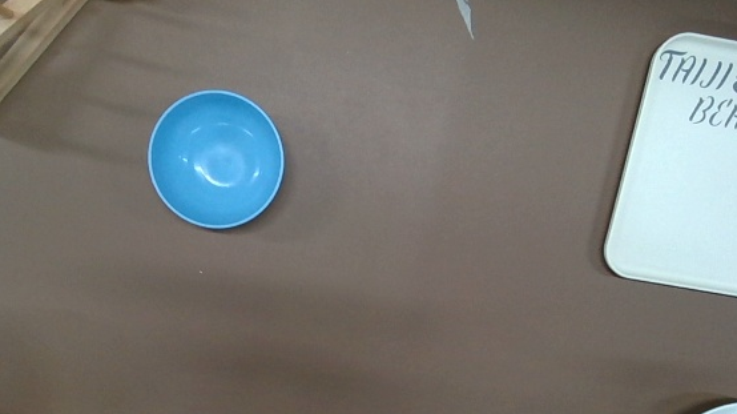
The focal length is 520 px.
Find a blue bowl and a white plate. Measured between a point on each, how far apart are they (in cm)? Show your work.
Blue bowl: pixel (214, 149), depth ≈ 54.7 cm
White plate: pixel (676, 226), depth ≈ 57.8 cm
Difference in the image plane ≈ 52.1 cm
Depth difference = 57.8 - 54.7 = 3.1 cm
Distance = sqrt(difference in the image plane^2 + depth difference^2) = sqrt(52.1^2 + 3.1^2) = 52.2 cm
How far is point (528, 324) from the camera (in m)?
0.60
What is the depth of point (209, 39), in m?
0.54
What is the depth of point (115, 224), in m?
0.57
